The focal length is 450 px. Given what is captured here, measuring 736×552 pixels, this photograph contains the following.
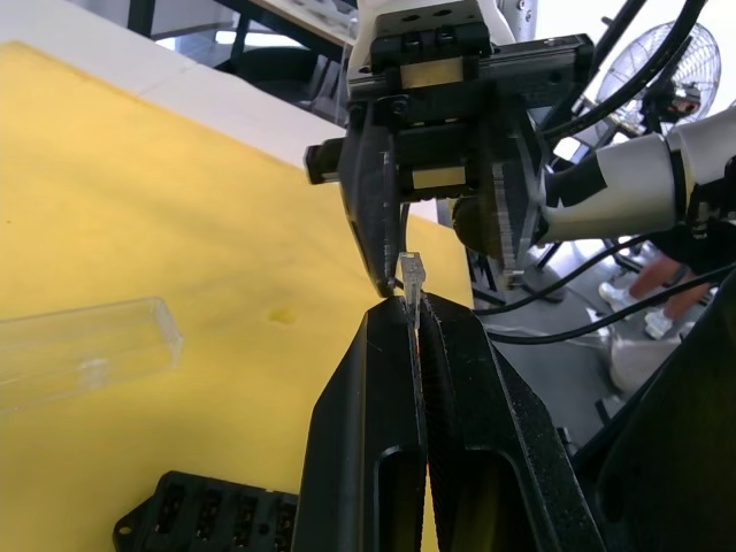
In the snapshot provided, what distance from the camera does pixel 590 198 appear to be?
1.021ft

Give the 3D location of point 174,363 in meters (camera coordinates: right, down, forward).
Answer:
(-0.104, 0.048, 0.238)

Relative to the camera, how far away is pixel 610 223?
313mm

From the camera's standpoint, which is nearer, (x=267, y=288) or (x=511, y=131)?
(x=511, y=131)

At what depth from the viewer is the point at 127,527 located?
17.6 centimetres

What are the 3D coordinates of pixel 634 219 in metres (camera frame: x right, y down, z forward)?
(0.183, -0.037, 0.307)

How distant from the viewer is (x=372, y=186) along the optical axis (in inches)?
5.05

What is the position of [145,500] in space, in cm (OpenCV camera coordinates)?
(-9.4, 9.6, 18.6)

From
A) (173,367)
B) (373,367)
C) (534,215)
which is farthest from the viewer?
(173,367)

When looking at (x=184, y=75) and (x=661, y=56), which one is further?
(x=184, y=75)

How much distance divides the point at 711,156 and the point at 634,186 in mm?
45

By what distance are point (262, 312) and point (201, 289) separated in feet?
0.137

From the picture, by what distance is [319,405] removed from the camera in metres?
0.067

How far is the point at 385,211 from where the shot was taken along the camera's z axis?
0.405 ft

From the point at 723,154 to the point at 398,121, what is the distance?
24.6cm

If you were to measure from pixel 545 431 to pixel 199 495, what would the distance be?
0.171 meters

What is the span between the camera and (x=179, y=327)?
0.847ft

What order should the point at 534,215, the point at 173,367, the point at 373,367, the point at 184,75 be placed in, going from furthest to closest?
the point at 184,75
the point at 173,367
the point at 534,215
the point at 373,367

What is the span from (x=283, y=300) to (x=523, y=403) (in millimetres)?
264

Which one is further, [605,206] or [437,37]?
[605,206]

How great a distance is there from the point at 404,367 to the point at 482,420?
1.3 centimetres

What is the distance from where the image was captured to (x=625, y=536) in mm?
289

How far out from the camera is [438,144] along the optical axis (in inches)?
6.04
